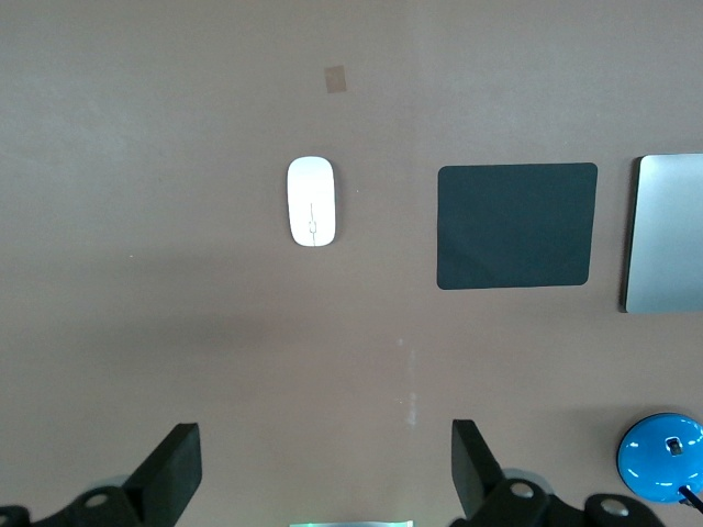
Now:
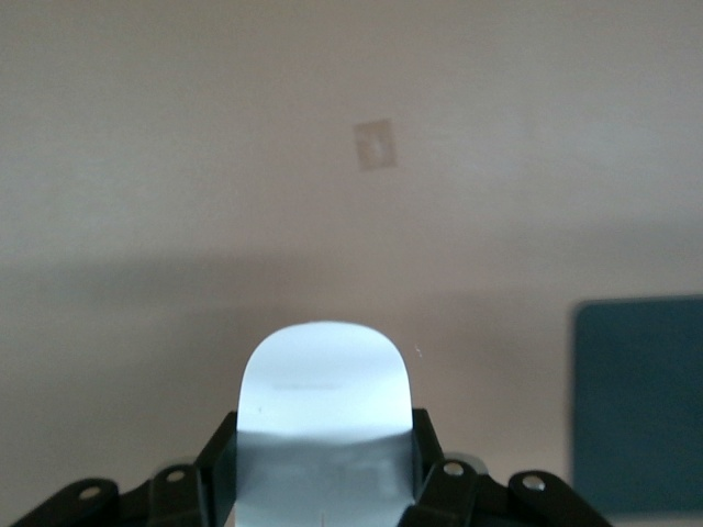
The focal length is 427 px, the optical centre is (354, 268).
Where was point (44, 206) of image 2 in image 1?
[163, 108]
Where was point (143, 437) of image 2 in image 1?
[213, 234]
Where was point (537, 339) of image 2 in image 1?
[419, 186]
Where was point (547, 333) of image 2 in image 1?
[424, 182]
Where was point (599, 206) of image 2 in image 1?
[451, 115]
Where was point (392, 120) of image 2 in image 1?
[345, 66]
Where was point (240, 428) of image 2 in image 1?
moved
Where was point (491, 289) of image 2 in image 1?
[395, 158]
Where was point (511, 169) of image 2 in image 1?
[405, 94]
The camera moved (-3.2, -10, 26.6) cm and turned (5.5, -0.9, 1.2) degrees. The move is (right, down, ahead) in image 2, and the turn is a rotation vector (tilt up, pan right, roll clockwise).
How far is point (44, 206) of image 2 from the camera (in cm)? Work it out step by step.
In image 1: (163, 108)
Lens distortion: small
Corrected for the turn = (163, 108) rotated by (-5.5, 0.9, -1.2) degrees = (174, 158)
Parallax in x = 174 - 44 = 130 px
Pixels from centre = 174 - 354 = -180 px
Depth = (focal length * move right - pixels from centre * move ahead) / parallax = (427 * (-3.2) - (-180) * 26.6) / 130 = (-1366.4 - (-4788)) / 130 = 3421.6 / 130 = 26.3 cm
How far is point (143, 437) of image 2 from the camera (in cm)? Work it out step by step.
In image 1: (213, 234)
Lens distortion: small
Corrected for the turn = (213, 234) rotated by (-5.5, 0.9, -1.2) degrees = (221, 278)
Parallax in y = 278 - 437 = -159 px
Pixels from centre = 278 - 268 = 10 px
Depth = (focal length * move down - pixels from centre * move ahead) / parallax = (427 * (-10) - 10 * 26.6) / (-159) = (-4270 - 266) / (-159) = -4536 / (-159) = 28.5 cm
